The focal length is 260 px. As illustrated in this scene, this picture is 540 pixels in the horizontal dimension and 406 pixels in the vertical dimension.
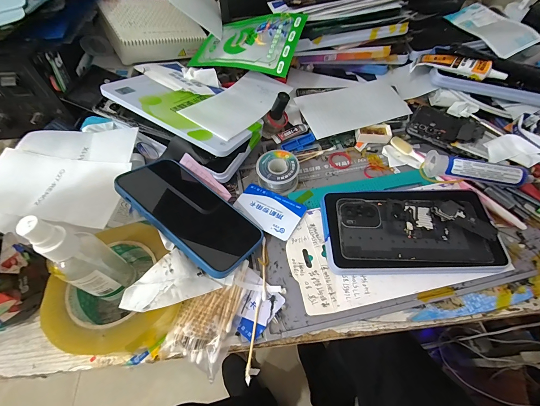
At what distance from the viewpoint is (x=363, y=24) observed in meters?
0.393

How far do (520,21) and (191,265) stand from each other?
0.668 meters

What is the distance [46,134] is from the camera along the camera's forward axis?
36.1cm

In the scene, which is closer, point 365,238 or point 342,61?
point 365,238

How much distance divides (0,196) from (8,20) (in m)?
0.193

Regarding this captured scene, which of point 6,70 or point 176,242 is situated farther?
point 6,70

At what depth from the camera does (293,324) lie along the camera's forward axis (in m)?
0.264

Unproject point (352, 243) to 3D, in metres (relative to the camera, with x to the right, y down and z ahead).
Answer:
(0.092, 0.045, 0.291)

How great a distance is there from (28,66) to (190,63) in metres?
0.203

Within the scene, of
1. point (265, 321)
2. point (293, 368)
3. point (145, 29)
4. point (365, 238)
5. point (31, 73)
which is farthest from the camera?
point (293, 368)

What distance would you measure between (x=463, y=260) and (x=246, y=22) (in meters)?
0.444

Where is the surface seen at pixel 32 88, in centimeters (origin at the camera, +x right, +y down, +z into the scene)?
(-31.2, -15.1, 34.6)

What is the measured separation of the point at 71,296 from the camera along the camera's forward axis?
0.245 metres

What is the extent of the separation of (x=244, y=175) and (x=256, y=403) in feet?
2.298

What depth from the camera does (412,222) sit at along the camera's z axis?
0.984 ft

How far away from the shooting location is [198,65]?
408 mm

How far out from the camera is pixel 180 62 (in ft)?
1.460

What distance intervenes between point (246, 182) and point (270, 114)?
0.334 feet

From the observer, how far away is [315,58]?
413 mm

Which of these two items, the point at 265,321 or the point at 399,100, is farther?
the point at 399,100

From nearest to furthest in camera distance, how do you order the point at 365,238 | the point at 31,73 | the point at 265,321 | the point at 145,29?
the point at 265,321 → the point at 365,238 → the point at 31,73 → the point at 145,29

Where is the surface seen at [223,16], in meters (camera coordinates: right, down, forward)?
(-0.077, -0.306, 0.431)

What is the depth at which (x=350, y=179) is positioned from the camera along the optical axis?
1.184 feet
